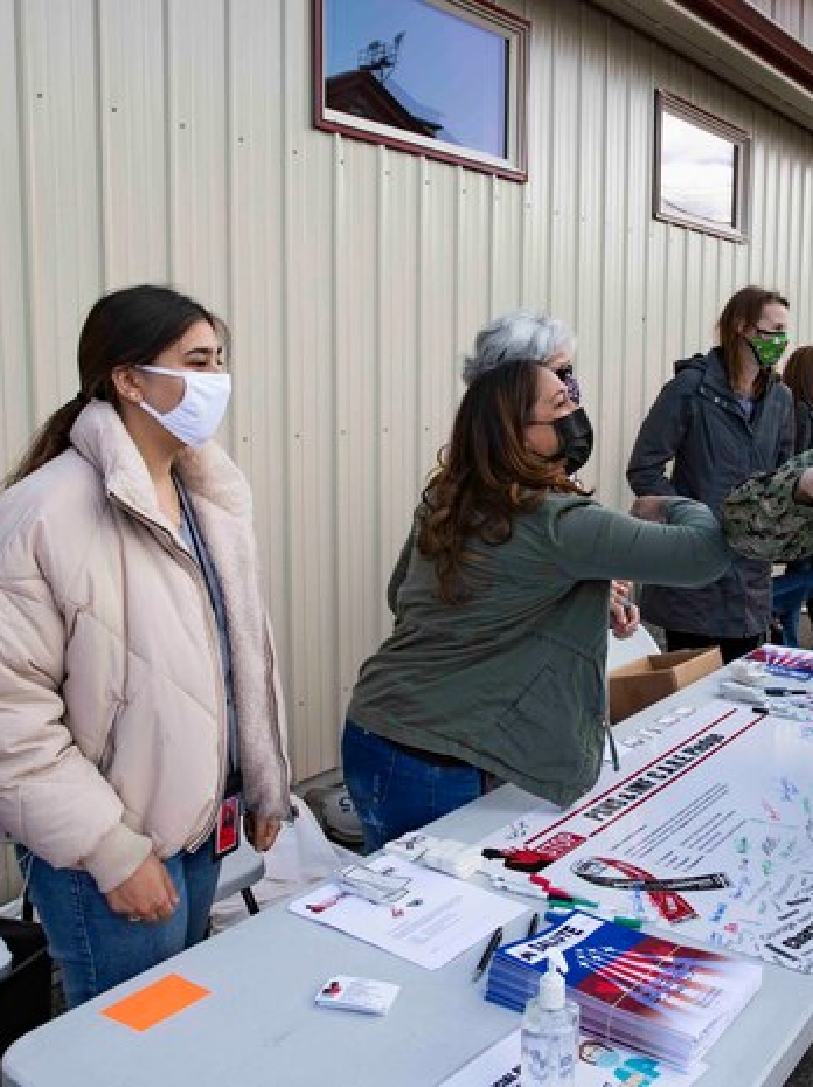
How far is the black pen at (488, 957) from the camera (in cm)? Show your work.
Edge pixels: (501, 926), (474, 981)
Real span across the line of sight ≈ 9.1 cm
Apparent span = √((501 − 474)² + (981 − 926)²) = 61 px
Focal length ≈ 1060 px
Depth = focal length × real span / apparent span = 1060 × 9.1 / 61 = 158.1 cm
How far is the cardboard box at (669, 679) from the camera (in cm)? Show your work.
Edge pixels: (608, 706), (718, 647)
Real span across the line of sight ≈ 37.9 cm
Apparent span = √((718 − 608)² + (706 − 647)²) = 125 px
Depth = focal length × real span / apparent span = 1060 × 37.9 / 125 = 321.4 cm
